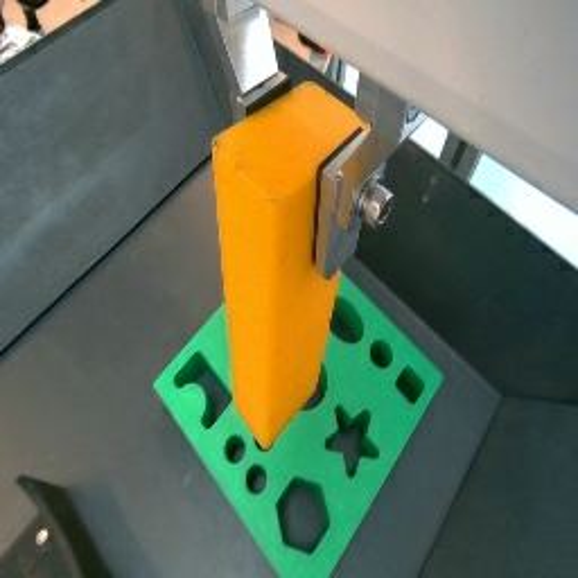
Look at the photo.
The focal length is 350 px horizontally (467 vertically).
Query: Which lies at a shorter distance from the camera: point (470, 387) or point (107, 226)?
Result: point (470, 387)
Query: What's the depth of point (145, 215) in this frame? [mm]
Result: 530
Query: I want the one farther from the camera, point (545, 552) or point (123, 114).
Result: point (123, 114)
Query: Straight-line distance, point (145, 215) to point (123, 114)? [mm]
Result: 113
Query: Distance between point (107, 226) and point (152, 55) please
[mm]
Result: 206
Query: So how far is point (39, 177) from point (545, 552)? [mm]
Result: 640
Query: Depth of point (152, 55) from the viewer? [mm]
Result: 526
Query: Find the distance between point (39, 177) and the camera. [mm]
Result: 461
